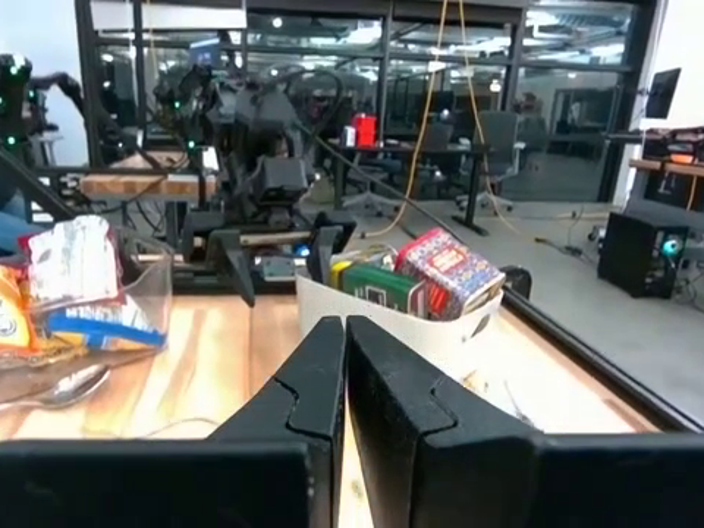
In this image, the depth of the spot at (x=336, y=214) is roughly 0.54 metres.
The distance from the spot at (x=641, y=313) to the spot at (x=591, y=229) is 1.69 metres.
In this image, the depth of the spot at (x=591, y=229) is roughly 4.53 metres.
The distance from the camera to the spot at (x=316, y=253) is 0.52 metres.
In this image, the depth of the spot at (x=641, y=313) is roughly 3.01 metres.
Checking the spot at (x=521, y=201) against the spot at (x=320, y=467), the farther from the camera turns out to be the spot at (x=521, y=201).
